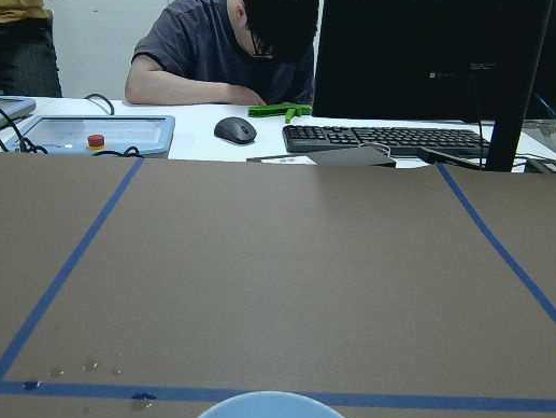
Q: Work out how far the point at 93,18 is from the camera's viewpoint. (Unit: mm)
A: 2230
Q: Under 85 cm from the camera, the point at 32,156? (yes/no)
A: yes
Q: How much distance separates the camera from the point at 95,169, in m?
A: 0.611
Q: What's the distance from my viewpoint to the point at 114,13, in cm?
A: 222.0
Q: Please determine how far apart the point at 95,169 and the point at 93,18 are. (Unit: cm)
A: 191.8
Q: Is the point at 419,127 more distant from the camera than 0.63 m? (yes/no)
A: yes
